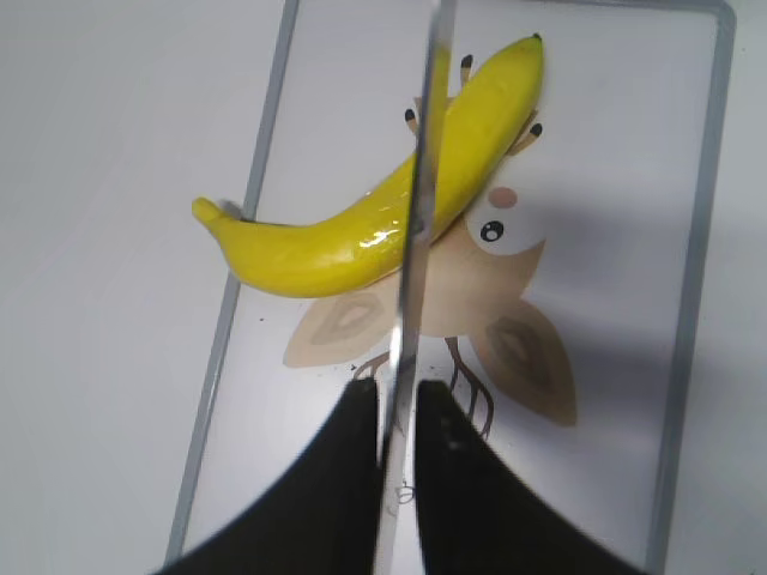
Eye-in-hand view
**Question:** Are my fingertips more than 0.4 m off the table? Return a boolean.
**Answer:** False.

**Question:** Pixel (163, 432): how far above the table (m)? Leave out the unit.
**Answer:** 0.000

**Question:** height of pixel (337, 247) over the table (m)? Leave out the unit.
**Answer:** 0.032

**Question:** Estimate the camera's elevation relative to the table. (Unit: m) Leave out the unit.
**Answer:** 0.281

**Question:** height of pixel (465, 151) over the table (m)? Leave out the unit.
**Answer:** 0.035

